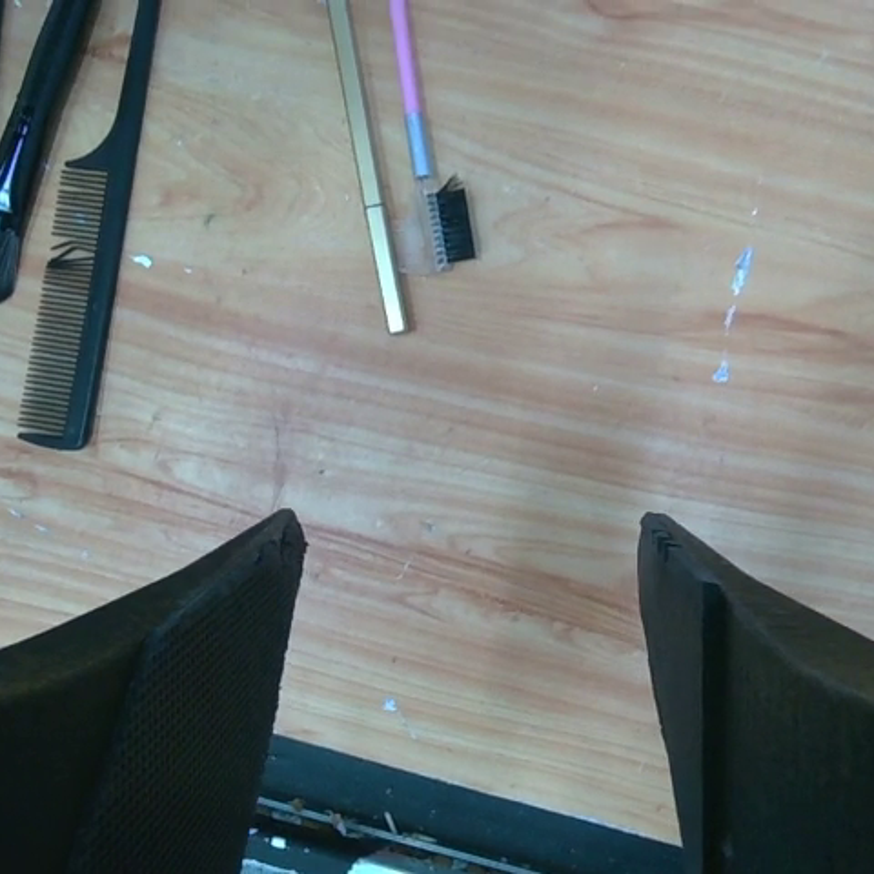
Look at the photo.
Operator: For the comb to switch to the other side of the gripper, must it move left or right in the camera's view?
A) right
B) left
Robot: A)
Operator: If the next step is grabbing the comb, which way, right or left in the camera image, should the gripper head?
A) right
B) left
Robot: B)
